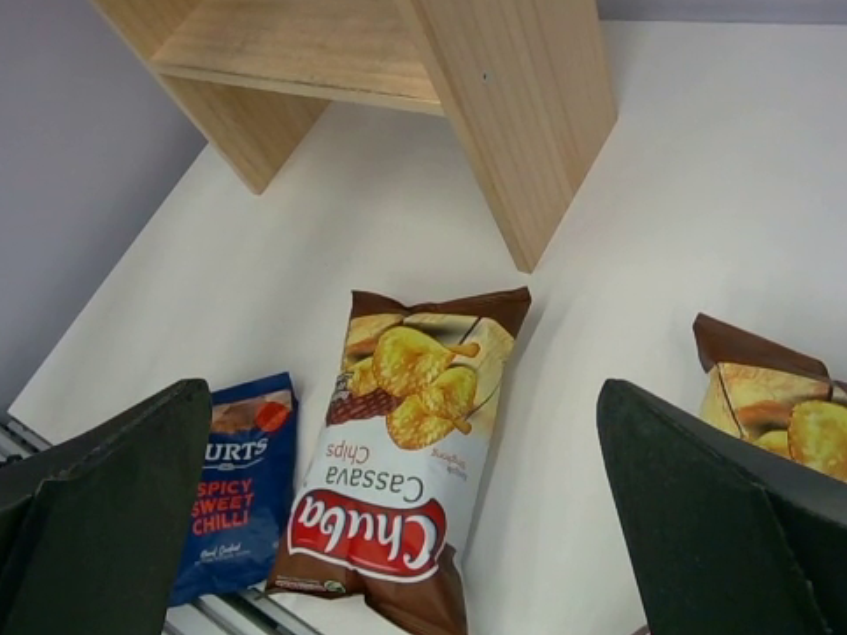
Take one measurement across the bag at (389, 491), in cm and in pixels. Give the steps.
Physical size ≈ 23.9 cm
Edges: (369, 606), (423, 304)
Size in pixels = √((423 − 369)² + (606 − 304)²) = 307 px
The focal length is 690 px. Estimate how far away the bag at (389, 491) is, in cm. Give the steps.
Depth = focal length × physical size / size in pixels = 690 × 23.9 / 307 = 53.7 cm
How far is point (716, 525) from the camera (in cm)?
9.4
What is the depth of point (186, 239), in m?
0.871
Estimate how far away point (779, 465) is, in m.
0.096
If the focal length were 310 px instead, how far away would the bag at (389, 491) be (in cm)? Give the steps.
Depth = focal length × physical size / size in pixels = 310 × 23.9 / 307 = 24.1 cm
